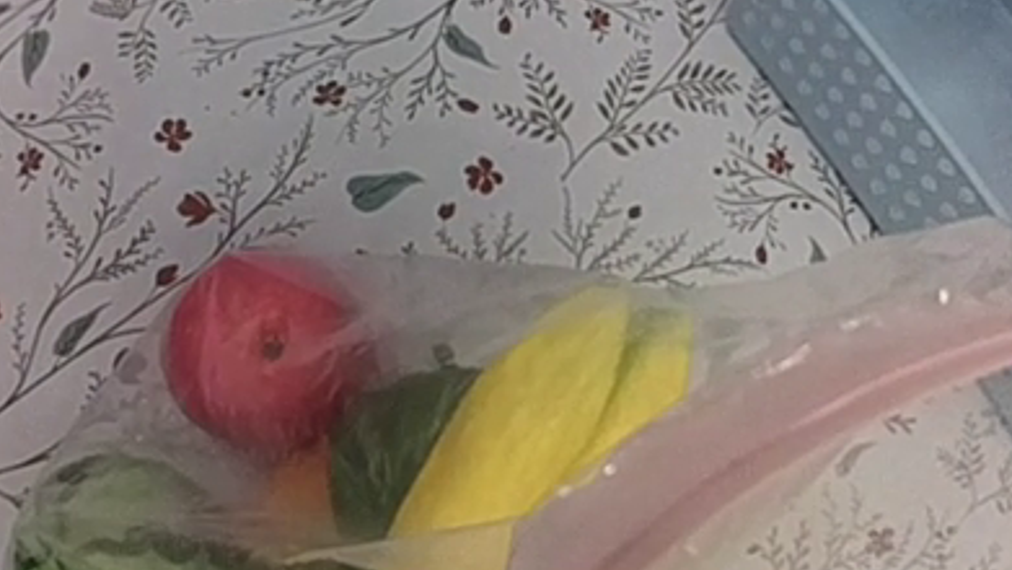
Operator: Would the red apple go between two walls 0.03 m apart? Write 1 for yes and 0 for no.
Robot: 0
